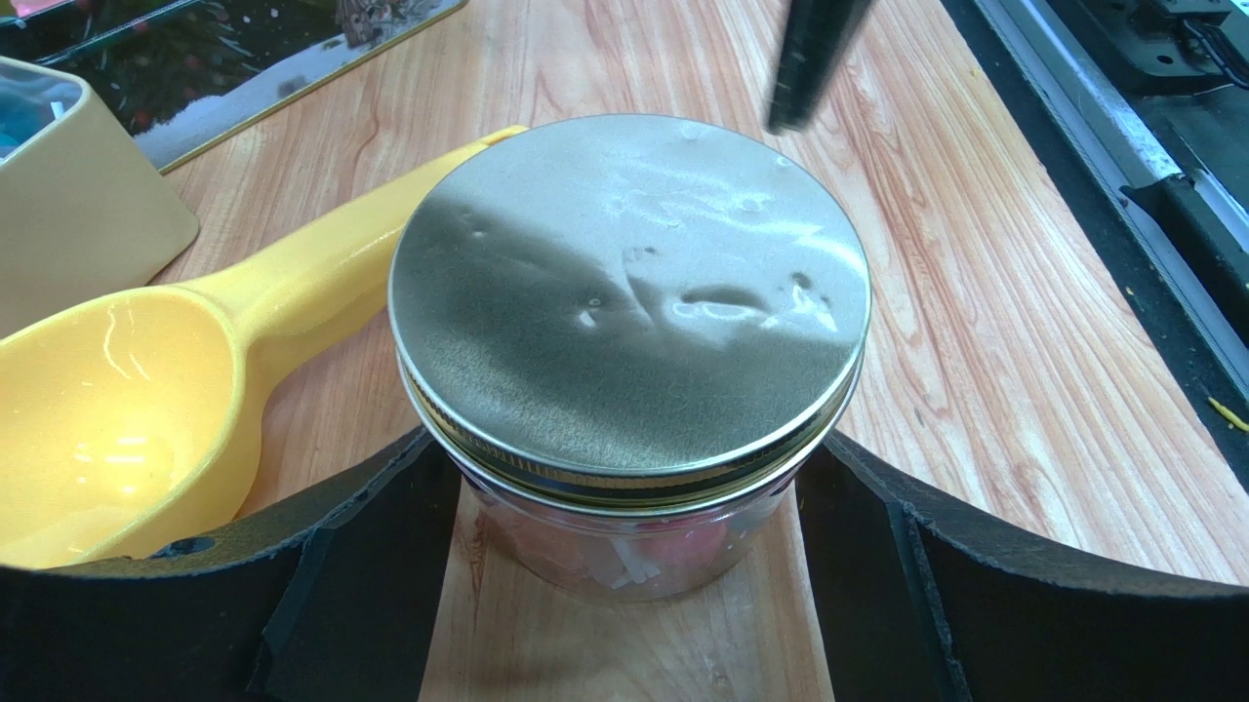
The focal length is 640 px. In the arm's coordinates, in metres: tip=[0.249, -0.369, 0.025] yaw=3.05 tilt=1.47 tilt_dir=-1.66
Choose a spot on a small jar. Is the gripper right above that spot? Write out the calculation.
Small jar: at (630, 286)
Going straight down, the gripper lands at: (630, 437)
Error right in the image ≈ 0.002 m
Error up in the image ≈ -0.002 m
Image right, in the arm's axes = (cos(yaw), sin(yaw)) = (cos(3.05), sin(3.05)) = (-0.996, 0.091)
Image up, in the arm's axes = (-sin(yaw), cos(yaw)) = (-0.091, -0.996)
Move = error right × image right + error up × image up = 0.002 × (-0.996, 0.091) + (-0.002) × (-0.091, -0.996) = (-0.002, 0.002) m
Goal = tip + move = (0.249, -0.369) + (-0.002, 0.002) = (0.247, -0.367) m
Distance to move = √((-0.002)² + 0.002²) = 0.003 m
Lined up (within 0.02 m)? 0.003 < 0.02, so yes
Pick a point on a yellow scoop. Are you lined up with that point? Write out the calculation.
Yellow scoop: at (141, 376)
Going straight down, the gripper lands at: (630, 437)
Error right in the image ≈ -0.111 m
Error up in the image ≈ 0.007 m
Image right, in the arm's axes = (cos(yaw), sin(yaw)) = (cos(3.05), sin(3.05)) = (-0.996, 0.091)
Image up, in the arm's axes = (-sin(yaw), cos(yaw)) = (-0.091, -0.996)
Move = error right × image right + error up × image up = -0.111 × (-0.996, 0.091) + 0.007 × (-0.091, -0.996) = (0.110, -0.017) m
Goal = tip + move = (0.249, -0.369) + (0.110, -0.017) = (0.359, -0.386) m
Distance to move = √(0.110² + (-0.017)²) = 0.111 m
Lined up (within 0.02 m)? 0.111 ≥ 0.02, so no
